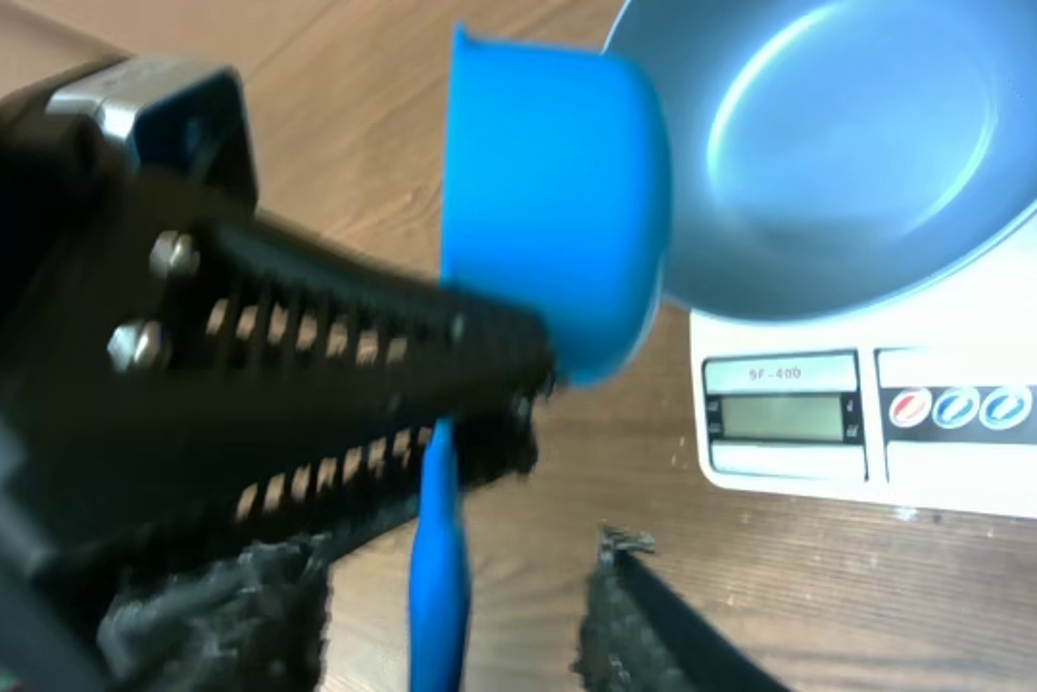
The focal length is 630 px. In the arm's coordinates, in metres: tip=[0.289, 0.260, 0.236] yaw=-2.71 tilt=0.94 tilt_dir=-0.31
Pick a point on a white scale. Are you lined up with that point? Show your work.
White scale: pixel (903, 404)
Spot straight below the gripper: (464, 571)
Error right in the picture: about 0.016 m
Error up in the picture: about 0.033 m
Picture right, in the arm's axes = (cos(yaw), sin(yaw)) = (cos(-2.71), sin(-2.71)) = (-0.908, -0.418)
Picture up, in the arm's axes = (-sin(yaw), cos(yaw)) = (0.418, -0.908)
Move = error right * picture right + error up * picture up = 0.016 * (-0.908, -0.418) + 0.033 * (0.418, -0.908) = (-0.001, -0.037) m
Goal = tip + move = (0.289, 0.260) + (-0.001, -0.037) = (0.288, 0.223) m
Length of the move = sqrt((-0.001)^2 + (-0.037)^2) = 0.037 m
Lined up (within 0.02 m)? 0.037 >= 0.02, so no
